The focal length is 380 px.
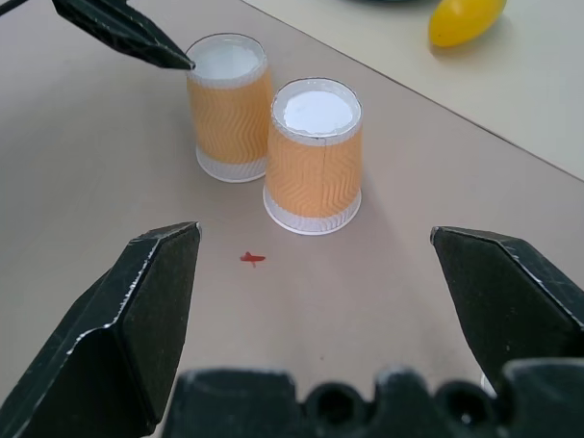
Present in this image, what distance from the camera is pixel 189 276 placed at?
92mm

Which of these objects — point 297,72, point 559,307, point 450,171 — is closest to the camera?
point 559,307

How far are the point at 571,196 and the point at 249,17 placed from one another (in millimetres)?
367

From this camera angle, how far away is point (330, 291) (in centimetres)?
24.8

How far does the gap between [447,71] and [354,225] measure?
0.694 ft

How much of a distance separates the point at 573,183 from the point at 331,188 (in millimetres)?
206

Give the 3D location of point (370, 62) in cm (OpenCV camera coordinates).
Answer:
(8.0, -15.9, 38.3)

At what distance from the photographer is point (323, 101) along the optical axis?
0.740ft

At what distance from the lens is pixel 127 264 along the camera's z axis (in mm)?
68

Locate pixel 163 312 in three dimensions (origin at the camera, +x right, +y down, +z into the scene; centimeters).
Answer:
(-2.4, 1.8, 7.2)

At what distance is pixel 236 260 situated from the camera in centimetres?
25.9

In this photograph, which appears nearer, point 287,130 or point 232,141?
point 287,130

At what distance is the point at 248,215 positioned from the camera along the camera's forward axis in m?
0.280

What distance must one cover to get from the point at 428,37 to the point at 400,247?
246mm

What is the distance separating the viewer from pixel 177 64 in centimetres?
22.6

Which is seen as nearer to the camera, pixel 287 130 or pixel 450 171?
pixel 287 130

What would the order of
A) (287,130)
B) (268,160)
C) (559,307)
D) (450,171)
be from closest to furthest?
(559,307) → (287,130) → (268,160) → (450,171)

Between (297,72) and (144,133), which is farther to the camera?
(297,72)

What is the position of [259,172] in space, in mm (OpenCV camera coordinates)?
(-25, -36, 296)

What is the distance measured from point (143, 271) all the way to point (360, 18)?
44.6 centimetres

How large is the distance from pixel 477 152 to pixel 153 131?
0.274 meters

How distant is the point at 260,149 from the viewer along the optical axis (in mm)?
280

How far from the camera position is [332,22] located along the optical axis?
0.425 metres
